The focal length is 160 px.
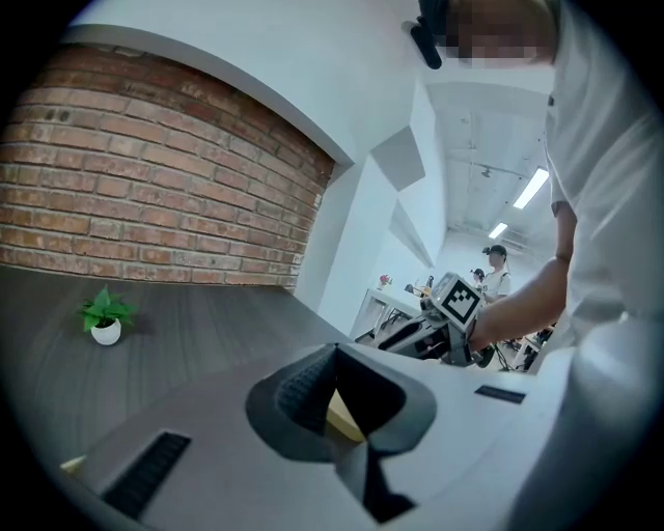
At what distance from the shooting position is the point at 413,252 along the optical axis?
7.848 ft

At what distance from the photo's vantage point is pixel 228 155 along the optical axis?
1.295 ft

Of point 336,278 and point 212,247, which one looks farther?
point 336,278

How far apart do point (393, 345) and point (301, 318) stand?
344mm

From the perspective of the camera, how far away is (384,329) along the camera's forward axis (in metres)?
2.256

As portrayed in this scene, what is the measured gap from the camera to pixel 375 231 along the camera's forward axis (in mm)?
831

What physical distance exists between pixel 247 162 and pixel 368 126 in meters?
0.576

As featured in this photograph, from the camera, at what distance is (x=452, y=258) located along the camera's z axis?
4174 mm

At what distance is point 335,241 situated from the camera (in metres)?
0.671

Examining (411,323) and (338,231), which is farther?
(338,231)

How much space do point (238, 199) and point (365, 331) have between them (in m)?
1.853

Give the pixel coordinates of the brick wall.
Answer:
[157, 188]

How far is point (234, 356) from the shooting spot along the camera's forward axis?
0.265 metres

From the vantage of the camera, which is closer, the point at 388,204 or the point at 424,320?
the point at 424,320

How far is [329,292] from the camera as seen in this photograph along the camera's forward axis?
0.713m

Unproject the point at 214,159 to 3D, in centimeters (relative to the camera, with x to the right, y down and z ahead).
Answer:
(-37.1, -34.0, 36.8)

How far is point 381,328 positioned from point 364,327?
64.2cm

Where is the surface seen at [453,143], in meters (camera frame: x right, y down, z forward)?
(1.805, -1.817, 1.594)
